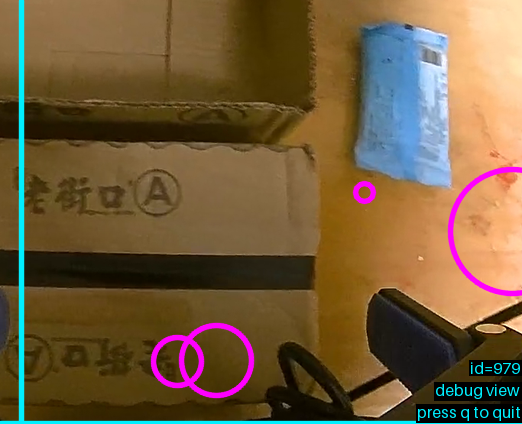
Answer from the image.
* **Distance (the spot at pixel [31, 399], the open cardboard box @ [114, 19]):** 25.5 cm
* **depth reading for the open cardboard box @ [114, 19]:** 36.8 cm
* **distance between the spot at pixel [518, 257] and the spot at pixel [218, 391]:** 28.3 cm
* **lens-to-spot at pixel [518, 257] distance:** 42.9 cm
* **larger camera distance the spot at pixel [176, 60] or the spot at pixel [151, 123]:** the spot at pixel [176, 60]
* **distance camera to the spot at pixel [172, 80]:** 37.1 cm
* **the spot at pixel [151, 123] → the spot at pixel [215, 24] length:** 11.5 cm
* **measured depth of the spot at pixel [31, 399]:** 24.5 cm
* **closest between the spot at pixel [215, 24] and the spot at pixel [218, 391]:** the spot at pixel [218, 391]
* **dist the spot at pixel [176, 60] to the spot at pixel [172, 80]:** 1.5 cm
